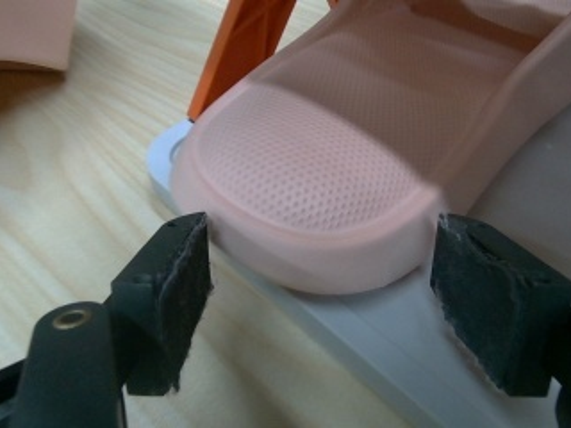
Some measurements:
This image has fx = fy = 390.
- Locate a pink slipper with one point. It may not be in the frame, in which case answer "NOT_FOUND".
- (x=329, y=170)
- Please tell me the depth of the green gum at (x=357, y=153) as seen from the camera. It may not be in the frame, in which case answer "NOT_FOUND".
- NOT_FOUND
